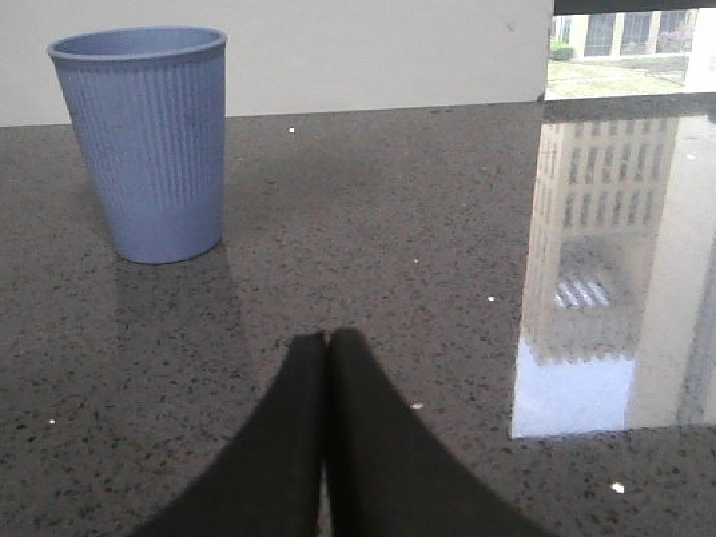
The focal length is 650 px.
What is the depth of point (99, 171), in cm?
30.9
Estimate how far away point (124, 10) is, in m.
0.54
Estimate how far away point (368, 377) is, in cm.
9.0
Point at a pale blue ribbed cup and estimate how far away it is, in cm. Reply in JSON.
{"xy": [147, 142], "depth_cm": 29.4}
